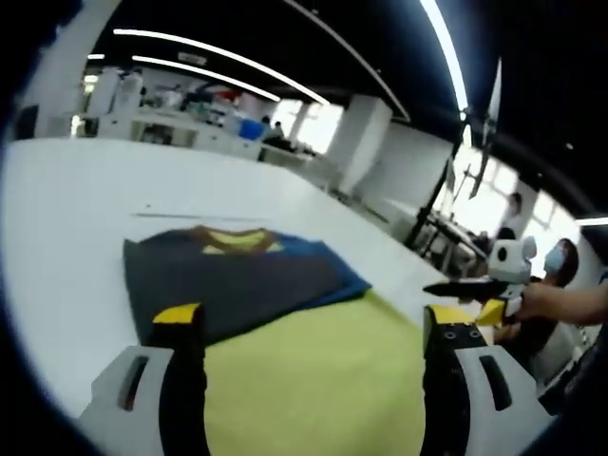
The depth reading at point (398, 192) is 171.0 inches.
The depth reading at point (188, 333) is 2.8 inches.
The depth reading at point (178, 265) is 7.5 inches.
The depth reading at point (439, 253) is 77.0 inches.
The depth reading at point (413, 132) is 161.2 inches.
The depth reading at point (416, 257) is 23.5 inches.
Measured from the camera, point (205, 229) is 11.0 inches away.
